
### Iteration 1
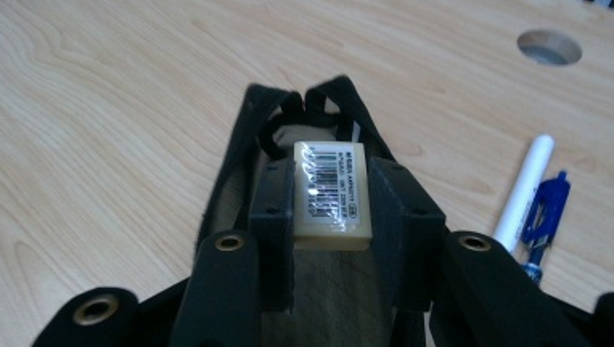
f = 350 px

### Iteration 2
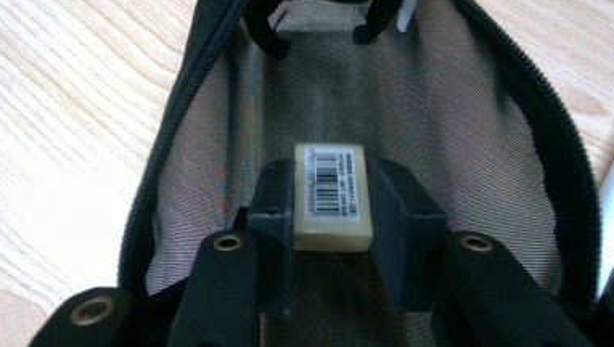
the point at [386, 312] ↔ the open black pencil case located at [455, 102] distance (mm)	94
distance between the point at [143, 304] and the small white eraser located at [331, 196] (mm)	55

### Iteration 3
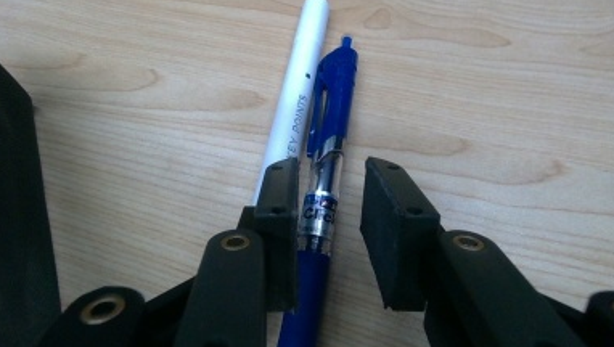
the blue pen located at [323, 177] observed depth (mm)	122

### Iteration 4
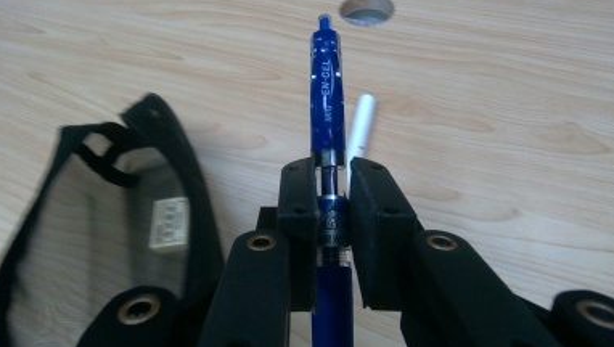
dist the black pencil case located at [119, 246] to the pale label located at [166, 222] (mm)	39
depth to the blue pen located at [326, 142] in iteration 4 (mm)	99
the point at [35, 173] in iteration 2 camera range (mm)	151
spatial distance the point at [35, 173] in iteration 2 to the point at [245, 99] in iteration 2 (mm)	98
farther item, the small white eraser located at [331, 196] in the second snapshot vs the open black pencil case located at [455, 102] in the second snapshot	open black pencil case
